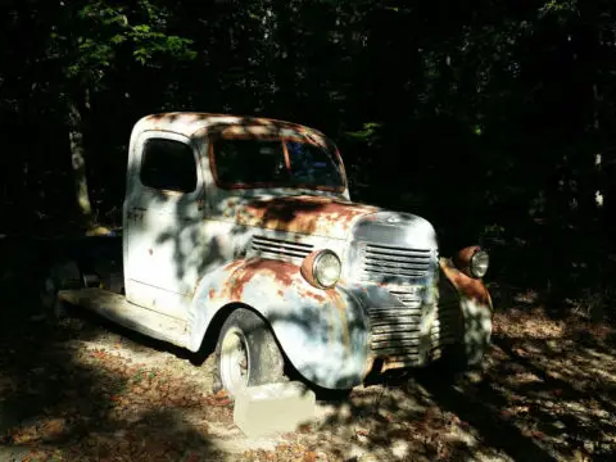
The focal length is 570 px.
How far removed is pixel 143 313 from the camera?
221 inches

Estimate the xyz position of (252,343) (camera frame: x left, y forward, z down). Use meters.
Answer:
(0.42, 4.30, 0.84)

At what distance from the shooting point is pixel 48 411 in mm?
4528

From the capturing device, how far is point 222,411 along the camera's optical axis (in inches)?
181

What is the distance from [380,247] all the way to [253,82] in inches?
307

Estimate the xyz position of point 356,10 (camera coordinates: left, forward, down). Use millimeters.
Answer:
(-827, 9834, -3779)

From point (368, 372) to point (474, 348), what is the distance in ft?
4.54

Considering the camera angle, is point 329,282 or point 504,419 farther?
point 504,419

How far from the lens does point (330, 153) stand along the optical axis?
19.9ft

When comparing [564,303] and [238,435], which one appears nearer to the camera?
[238,435]

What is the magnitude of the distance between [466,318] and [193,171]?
284 centimetres

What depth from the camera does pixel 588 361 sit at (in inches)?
253

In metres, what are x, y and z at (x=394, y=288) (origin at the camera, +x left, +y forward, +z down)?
(-0.70, 4.60, 0.46)

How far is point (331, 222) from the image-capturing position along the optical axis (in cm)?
459

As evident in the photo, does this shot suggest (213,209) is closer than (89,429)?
No

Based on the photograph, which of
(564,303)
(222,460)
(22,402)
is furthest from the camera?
(564,303)

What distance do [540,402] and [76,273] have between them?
5.08 meters

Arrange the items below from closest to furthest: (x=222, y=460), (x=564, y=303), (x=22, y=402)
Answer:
(x=222, y=460), (x=22, y=402), (x=564, y=303)

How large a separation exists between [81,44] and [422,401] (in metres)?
8.15

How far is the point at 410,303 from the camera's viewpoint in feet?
15.2

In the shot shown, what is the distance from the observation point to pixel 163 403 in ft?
15.8

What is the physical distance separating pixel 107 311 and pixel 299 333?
258 cm

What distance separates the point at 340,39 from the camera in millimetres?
10509
